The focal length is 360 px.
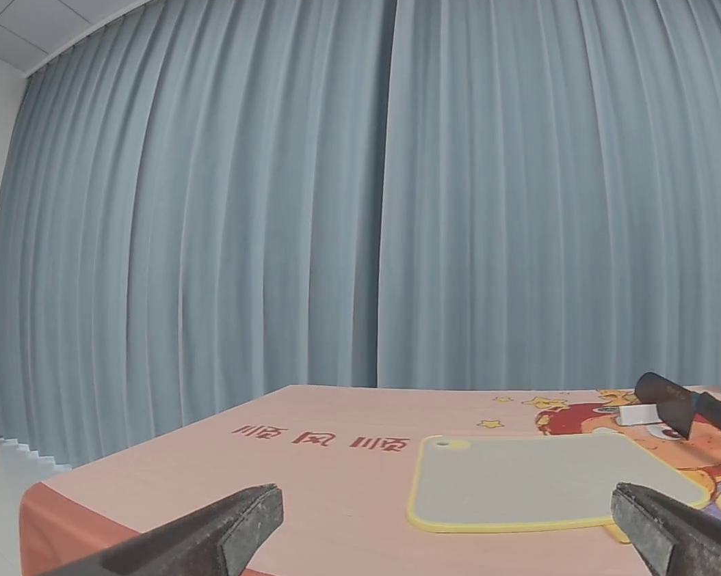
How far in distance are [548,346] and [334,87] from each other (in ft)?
4.239

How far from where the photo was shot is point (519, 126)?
114.9 cm

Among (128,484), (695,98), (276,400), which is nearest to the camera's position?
(128,484)

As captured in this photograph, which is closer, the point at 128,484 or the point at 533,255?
the point at 128,484

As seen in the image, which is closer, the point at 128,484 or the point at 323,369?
the point at 128,484

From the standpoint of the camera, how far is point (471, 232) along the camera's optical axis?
1.198 m

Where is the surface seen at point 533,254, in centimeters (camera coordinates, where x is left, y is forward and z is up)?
(-57.9, 110.1, 12.2)

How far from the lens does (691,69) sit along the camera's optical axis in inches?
36.96

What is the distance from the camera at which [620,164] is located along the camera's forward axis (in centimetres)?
102.3

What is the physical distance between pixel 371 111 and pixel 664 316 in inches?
51.54

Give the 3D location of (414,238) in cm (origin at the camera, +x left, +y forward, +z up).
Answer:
(-18.5, 122.8, 17.5)

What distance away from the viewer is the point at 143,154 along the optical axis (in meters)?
1.628

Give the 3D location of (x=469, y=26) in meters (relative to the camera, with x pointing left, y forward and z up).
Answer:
(-0.404, 1.254, 1.118)

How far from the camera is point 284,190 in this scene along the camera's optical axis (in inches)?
54.07

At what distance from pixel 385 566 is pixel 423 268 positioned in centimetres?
107.5

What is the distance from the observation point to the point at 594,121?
1.061 m

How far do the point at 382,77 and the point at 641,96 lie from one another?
103.1cm

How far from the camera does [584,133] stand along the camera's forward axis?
3.518 feet

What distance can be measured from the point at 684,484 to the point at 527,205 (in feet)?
3.553

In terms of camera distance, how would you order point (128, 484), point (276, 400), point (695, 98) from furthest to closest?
point (695, 98) > point (276, 400) > point (128, 484)

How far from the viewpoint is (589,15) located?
3.561 feet

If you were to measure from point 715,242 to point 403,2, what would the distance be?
161.1 centimetres
